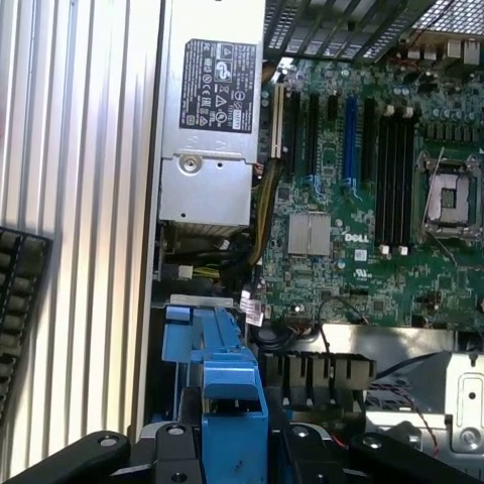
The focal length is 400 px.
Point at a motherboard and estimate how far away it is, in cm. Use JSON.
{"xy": [395, 219], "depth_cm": 42.0}
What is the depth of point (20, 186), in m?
0.429
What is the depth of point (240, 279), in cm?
37.0
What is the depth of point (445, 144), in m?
0.427
